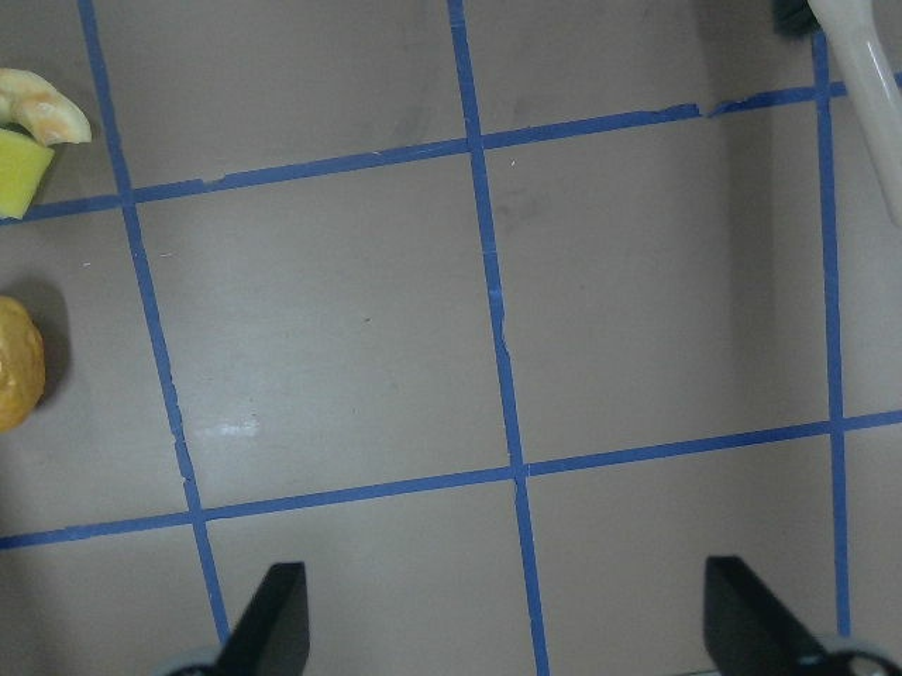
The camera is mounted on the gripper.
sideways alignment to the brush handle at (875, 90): 23.1 centimetres right
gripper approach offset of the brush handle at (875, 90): 23.0 centimetres
